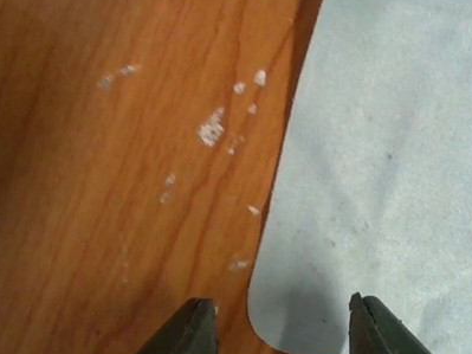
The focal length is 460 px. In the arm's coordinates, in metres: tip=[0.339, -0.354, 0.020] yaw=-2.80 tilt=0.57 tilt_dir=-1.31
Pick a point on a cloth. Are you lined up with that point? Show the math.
Cloth: pixel (466, 178)
Where the gripper would land: (279, 317)
Error right in the image ≈ 0.044 m
Error up in the image ≈ 0.031 m
Image right, in the arm's axes = (cos(yaw), sin(yaw)) = (cos(-2.80), sin(-2.80)) = (-0.942, -0.335)
Image up, in the arm's axes = (-sin(yaw), cos(yaw)) = (0.335, -0.942)
Move = error right × image right + error up × image up = 0.044 × (-0.942, -0.335) + 0.031 × (0.335, -0.942) = (-0.031, -0.044) m
Goal = tip + move = (0.339, -0.354) + (-0.031, -0.044) = (0.308, -0.398) m
Length of the move = √((-0.031)² + (-0.044)²) = 0.054 m
Lined up (within 0.02 m)? 0.054 ≥ 0.02, so no
